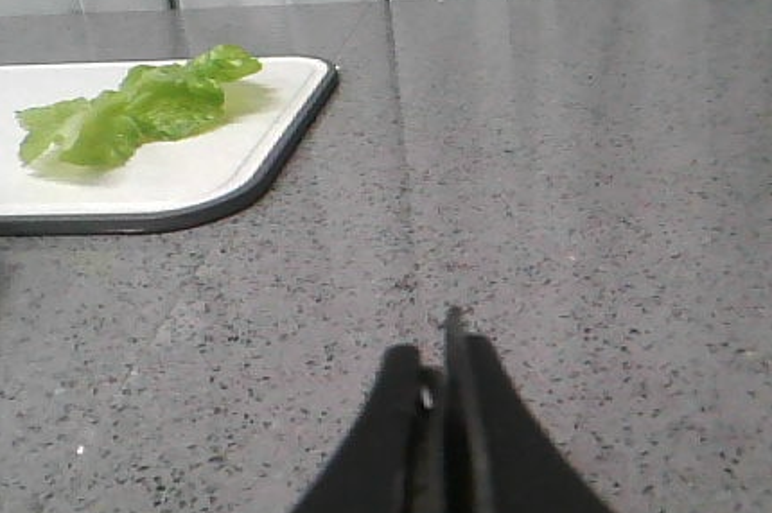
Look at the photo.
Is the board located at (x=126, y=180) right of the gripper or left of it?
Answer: left
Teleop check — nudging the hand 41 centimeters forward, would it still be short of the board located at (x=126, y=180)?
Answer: no
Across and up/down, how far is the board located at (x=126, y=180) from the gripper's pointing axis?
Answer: left: 14.8 centimeters / down: 8.4 centimeters
